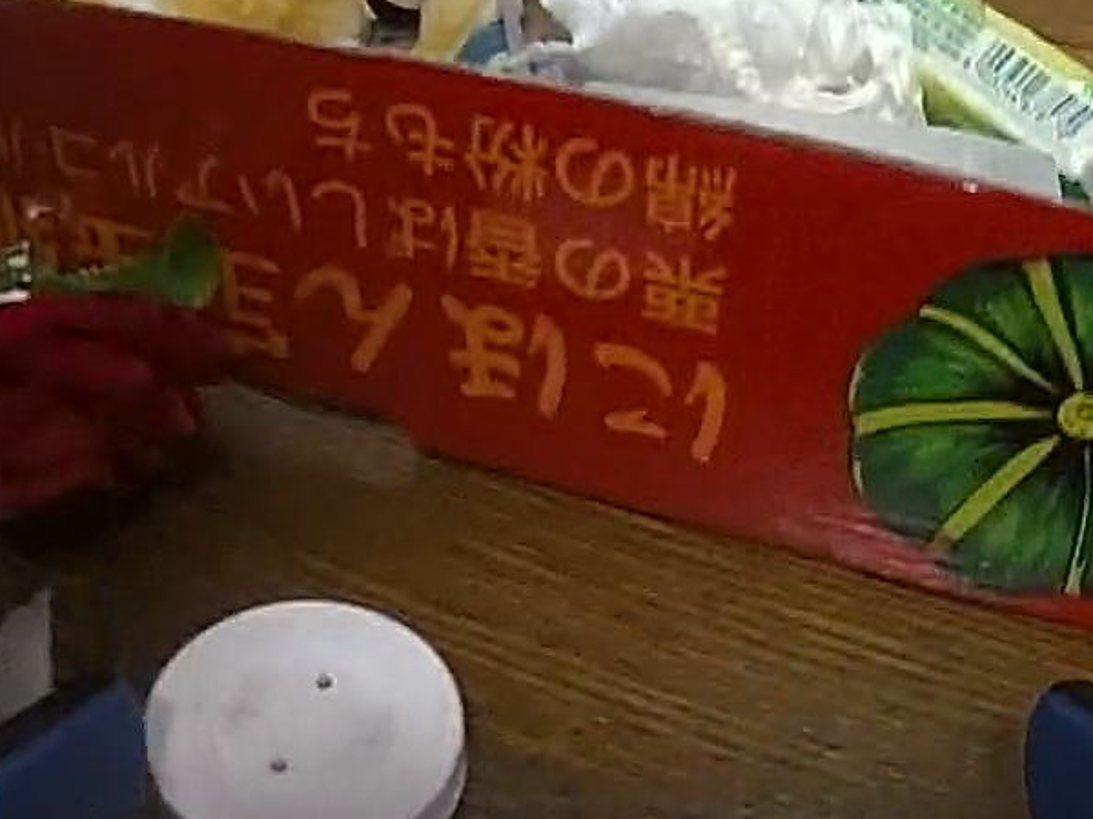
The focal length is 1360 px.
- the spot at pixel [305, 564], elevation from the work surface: 0 in
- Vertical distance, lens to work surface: 6 in
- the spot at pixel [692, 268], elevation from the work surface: 2 in
